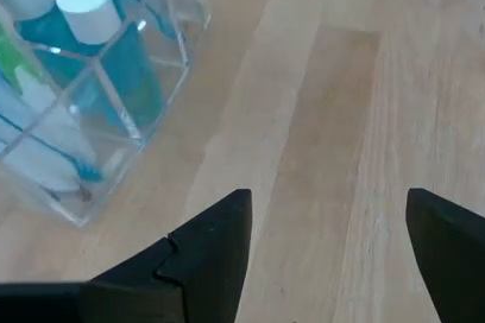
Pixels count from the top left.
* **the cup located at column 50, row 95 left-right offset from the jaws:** Left by 4.8 in.
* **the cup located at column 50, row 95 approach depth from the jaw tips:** 3.0 in.
